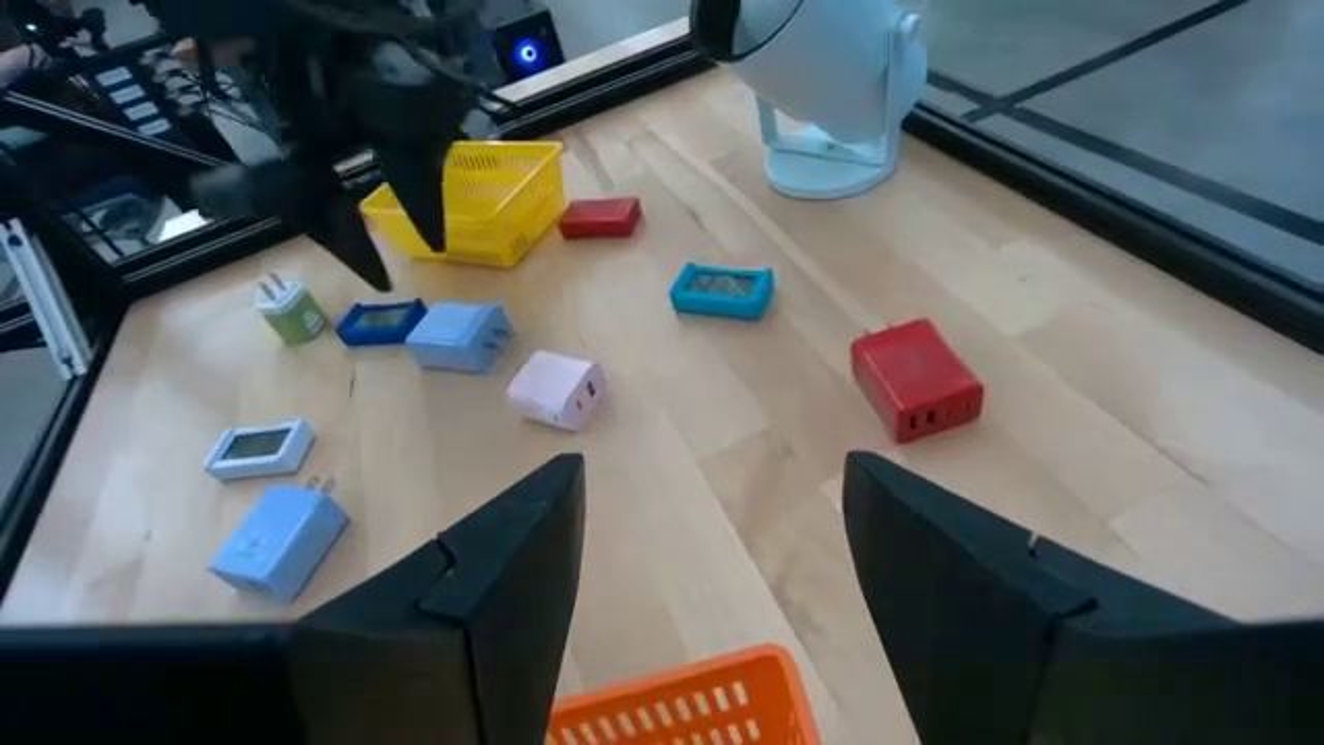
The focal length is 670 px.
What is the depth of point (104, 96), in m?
1.65
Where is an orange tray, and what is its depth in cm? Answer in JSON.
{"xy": [729, 700], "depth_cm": 23.7}
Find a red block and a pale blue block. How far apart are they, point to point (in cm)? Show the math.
Red block: at (917, 381), depth ≈ 33.8 cm
Pale blue block: at (274, 551), depth ≈ 35.6 cm
Gap across the image ≈ 34.8 cm
Depth gap = 35.6 - 33.8 = 1.8 cm
Total distance = √(gap across the image² + depth gap²) = √(34.8² + 1.8²) = 34.8 cm
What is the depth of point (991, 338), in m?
0.38
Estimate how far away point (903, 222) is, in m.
0.47
